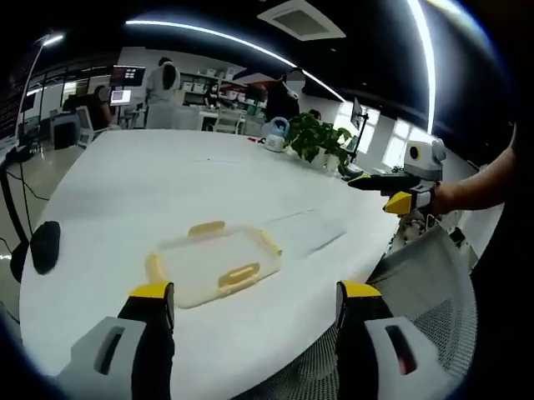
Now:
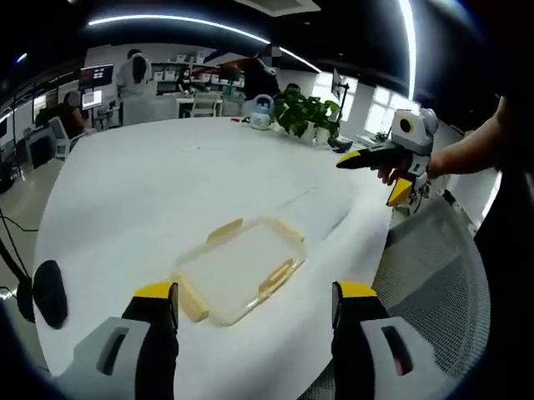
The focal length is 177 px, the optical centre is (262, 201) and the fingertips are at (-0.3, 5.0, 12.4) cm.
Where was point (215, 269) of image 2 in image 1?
[189, 260]
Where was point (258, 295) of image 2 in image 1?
[218, 288]
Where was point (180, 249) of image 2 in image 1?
[164, 236]
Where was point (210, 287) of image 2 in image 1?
[180, 273]
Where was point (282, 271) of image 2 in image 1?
[245, 271]
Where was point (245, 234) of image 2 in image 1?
[226, 238]
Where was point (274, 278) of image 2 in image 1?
[234, 276]
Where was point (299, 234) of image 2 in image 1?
[277, 247]
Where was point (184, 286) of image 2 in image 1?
[157, 266]
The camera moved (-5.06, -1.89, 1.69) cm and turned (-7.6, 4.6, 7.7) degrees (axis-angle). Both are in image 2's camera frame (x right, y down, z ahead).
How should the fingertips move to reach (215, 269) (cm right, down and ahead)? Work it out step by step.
In image 1: (189, 260)
Lens distortion: too large to triangulate
Estimated depth ≈ 20.7 cm
Right of the camera ≈ -6.0 cm
Down from the camera ≈ 8.6 cm
From the fingertips = (right, down, depth) - fingertips = (-6.0, 8.6, 20.7) - (-0.3, 5.0, 12.4) = (-5.7, 3.6, 8.3) cm
Would closing now pinch that exact spot? no
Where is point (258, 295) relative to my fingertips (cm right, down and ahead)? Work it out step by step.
In image 1: (218, 288)
Lens distortion: significant, but it mostly cancels in the depth
With the camera's turn undone = (218, 288) rotated by (7.6, -4.6, -7.7) degrees = (216, 268)
Shift in x = 216 - 258 = -42 px
Pixels from centre = 216 - 262 = -46 px
Depth = (focal length × move right - pixels from centre × move ahead) / shift = (177 × (-5.06) - (-46) × 1.69) / (-42) = (-895.62 - (-77.74)) / (-42) = -817.88 / (-42) = 19.5 cm
Right of the camera ≈ -0.6 cm
Down from the camera ≈ 11.5 cm
From the fingertips = (right, down, depth) - fingertips = (-0.6, 11.5, 19.5) - (-0.3, 5.0, 12.4) = (-0.3, 6.5, 7.1) cm
Would closing now pinch that exact spot? no
